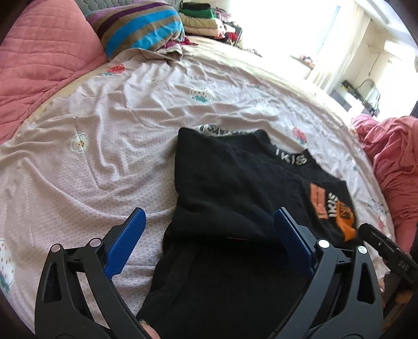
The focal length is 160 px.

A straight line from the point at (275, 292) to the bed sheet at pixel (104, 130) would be 311 millimetres long.
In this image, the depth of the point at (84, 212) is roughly 125 millimetres.
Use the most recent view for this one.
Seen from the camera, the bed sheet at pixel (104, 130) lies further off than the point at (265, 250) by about 56 millimetres.
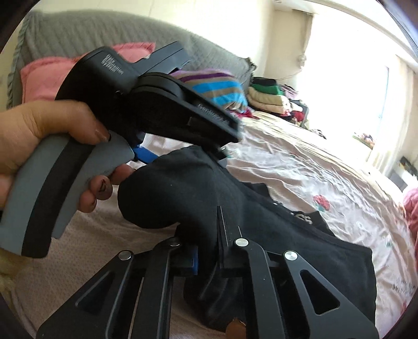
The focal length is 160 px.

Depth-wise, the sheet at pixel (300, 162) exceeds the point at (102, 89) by 433 millimetres.
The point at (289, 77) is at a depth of 2096 millimetres.
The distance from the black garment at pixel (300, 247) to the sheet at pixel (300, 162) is 396 millimetres.
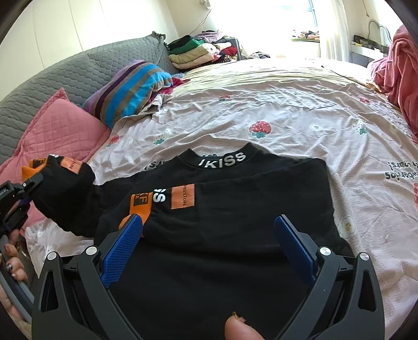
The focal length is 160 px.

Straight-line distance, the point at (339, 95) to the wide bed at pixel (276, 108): 278 millimetres.
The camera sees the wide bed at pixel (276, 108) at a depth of 442 millimetres.
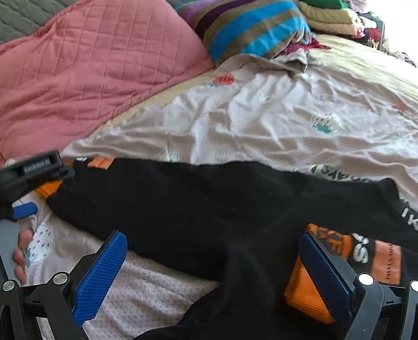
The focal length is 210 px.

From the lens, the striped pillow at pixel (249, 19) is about 549 millimetres away.
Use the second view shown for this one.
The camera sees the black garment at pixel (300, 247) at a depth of 182 millimetres.
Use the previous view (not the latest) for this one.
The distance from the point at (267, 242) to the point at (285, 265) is 40 millimetres.
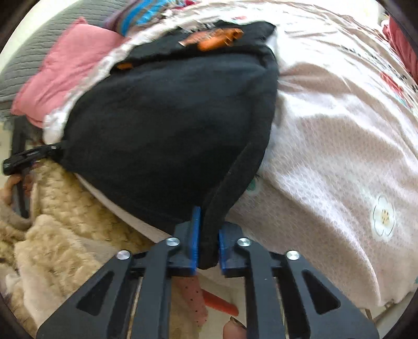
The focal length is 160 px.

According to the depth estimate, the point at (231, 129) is 129 millimetres from the camera.
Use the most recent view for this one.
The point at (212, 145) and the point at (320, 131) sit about 92 millimetres from each other.
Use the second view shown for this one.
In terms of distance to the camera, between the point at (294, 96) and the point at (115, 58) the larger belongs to the point at (294, 96).
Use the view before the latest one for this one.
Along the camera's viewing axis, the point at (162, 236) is 203 millimetres out.
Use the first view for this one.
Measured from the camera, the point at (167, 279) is 103 millimetres away.
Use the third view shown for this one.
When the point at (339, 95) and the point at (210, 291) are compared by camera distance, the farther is the point at (339, 95).
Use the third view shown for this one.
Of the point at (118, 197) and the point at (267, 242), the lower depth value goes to the point at (267, 242).
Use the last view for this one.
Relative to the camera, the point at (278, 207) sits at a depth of 105 millimetres.
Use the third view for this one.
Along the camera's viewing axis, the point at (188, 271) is 174 millimetres out.
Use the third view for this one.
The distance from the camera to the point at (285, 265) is 153 millimetres.
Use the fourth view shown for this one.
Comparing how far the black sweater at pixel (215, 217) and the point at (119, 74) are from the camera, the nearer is the black sweater at pixel (215, 217).
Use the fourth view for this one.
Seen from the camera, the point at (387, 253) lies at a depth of 155 millimetres.
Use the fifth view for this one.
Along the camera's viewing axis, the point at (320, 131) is 104 millimetres out.
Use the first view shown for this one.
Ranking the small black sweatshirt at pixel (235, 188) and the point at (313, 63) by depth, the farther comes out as the point at (313, 63).
